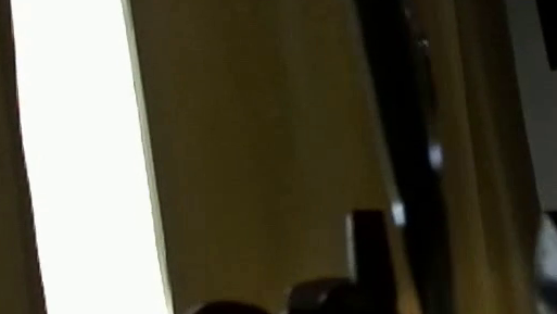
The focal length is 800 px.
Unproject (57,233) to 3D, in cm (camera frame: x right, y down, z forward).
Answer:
(-29.9, 10.3, 109.2)

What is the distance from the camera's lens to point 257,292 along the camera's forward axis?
1.218 metres

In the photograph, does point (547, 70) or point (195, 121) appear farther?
point (547, 70)

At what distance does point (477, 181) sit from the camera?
4.902 ft

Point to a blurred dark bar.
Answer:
(392,50)

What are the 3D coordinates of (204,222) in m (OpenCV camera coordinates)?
(-0.109, 0.097, 1.187)

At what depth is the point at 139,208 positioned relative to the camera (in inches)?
46.01

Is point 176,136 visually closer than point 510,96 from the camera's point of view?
Yes

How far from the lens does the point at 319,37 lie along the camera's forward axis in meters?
1.316

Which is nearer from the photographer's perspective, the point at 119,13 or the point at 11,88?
the point at 11,88

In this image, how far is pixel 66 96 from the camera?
1.133 metres

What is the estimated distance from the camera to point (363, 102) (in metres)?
1.369

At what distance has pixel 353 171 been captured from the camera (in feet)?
4.393

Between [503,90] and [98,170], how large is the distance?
3.029 ft

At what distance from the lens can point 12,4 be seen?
1.103 m

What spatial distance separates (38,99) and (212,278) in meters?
0.353

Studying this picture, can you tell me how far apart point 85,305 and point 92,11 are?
42.4 cm

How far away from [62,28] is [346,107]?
47.3 cm
